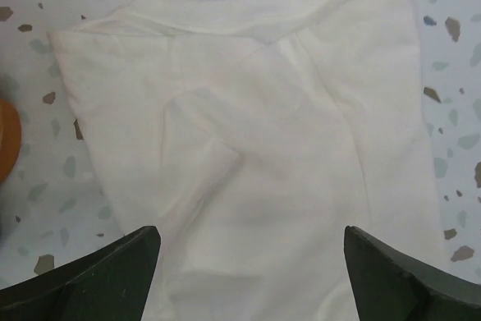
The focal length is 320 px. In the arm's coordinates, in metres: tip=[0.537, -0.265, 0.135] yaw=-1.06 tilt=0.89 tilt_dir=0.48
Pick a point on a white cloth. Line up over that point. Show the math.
White cloth: pixel (294, 79)
Where the gripper would land: (250, 217)
Offset right in the picture ≈ 0.035 m
Offset up in the picture ≈ 0.111 m
Picture right, in the arm's axes = (cos(yaw), sin(yaw)) = (cos(-1.06), sin(-1.06)) = (0.489, -0.872)
Picture up, in the arm's axes = (-sin(yaw), cos(yaw)) = (0.872, 0.489)
Move = offset right × picture right + offset up × picture up = 0.035 × (0.489, -0.872) + 0.111 × (0.872, 0.489) = (0.114, 0.024) m
New position = tip + move = (0.537, -0.265) + (0.114, 0.024) = (0.651, -0.241) m
Length of the move = √(0.114² + 0.024²) = 0.116 m
Already lined up (within 0.02 m)? 0.116 ≥ 0.02, so no
